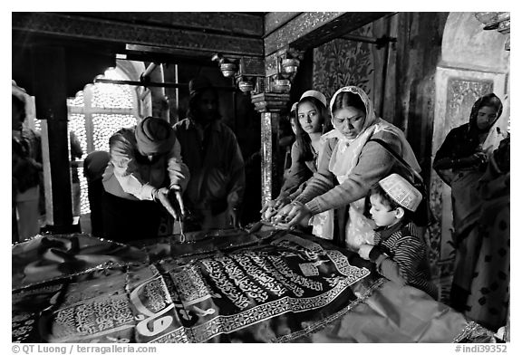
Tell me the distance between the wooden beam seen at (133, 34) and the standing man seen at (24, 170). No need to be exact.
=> 1.3 m.
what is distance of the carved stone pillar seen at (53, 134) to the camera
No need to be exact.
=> 3.4 m.
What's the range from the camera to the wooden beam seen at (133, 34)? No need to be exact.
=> 3.5 m.
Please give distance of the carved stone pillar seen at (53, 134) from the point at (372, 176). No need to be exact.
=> 2.3 m.
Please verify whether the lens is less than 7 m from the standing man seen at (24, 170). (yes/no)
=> Yes.
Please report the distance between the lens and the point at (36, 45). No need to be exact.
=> 3.3 m.
